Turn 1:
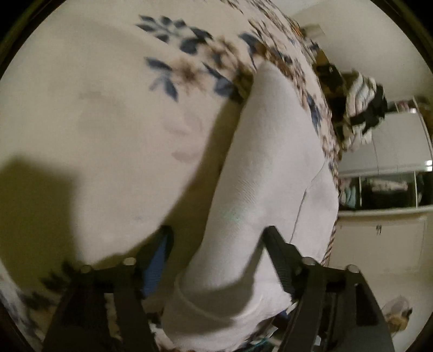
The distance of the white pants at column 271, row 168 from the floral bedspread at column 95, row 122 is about 120 millimetres.
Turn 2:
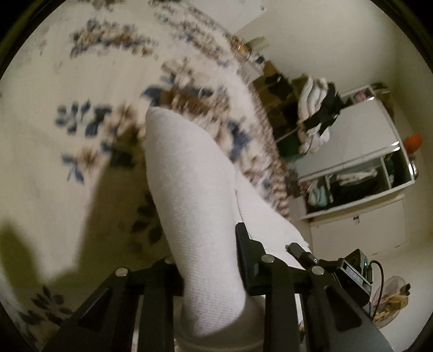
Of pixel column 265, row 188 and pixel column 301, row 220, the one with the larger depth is pixel column 301, row 220.
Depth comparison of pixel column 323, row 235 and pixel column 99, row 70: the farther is pixel column 323, row 235.
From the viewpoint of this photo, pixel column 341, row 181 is 2034 millimetres away.
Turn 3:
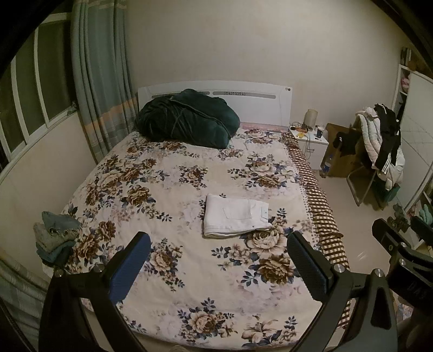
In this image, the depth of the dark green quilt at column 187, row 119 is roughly 1251 millimetres.
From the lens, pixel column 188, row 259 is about 632 millimetres away.
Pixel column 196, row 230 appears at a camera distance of 742 millimetres.
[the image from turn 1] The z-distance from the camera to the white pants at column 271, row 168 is 118 millimetres.
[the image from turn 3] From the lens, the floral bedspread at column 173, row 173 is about 1038 millimetres away.
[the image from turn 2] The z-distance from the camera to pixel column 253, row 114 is 545 millimetres.
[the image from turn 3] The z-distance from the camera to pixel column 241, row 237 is 720 millimetres.
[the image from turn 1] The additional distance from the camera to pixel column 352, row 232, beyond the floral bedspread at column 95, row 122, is 2040 millimetres.
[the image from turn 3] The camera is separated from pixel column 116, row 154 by 1209 millimetres.
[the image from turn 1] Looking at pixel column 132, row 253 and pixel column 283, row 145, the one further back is pixel column 283, row 145.
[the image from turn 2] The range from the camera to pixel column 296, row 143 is 1769 millimetres.
